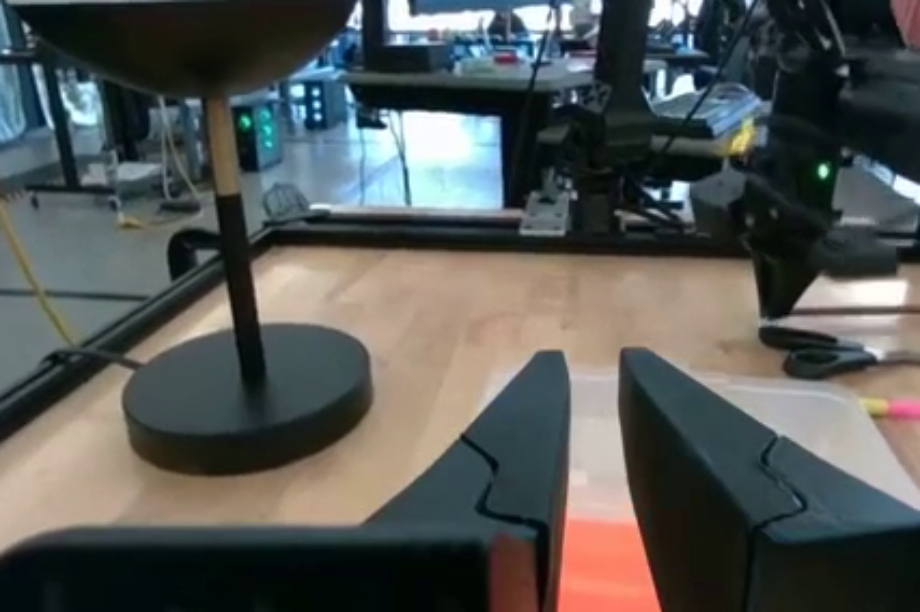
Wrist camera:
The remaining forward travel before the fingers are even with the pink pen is 30.0 centimeters.
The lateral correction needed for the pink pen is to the right.
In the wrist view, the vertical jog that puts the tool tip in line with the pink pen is 20.3 centimeters down.
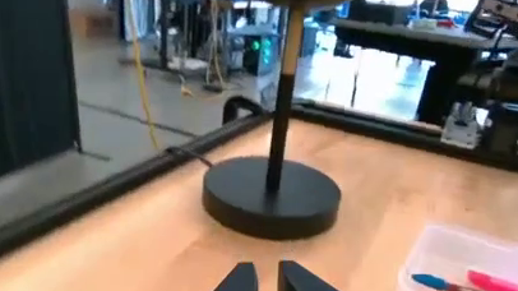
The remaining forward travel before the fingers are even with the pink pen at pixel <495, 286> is 21.3 centimeters.
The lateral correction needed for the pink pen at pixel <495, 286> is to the right.
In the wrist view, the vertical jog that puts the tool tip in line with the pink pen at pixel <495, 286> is 13.5 centimeters down.
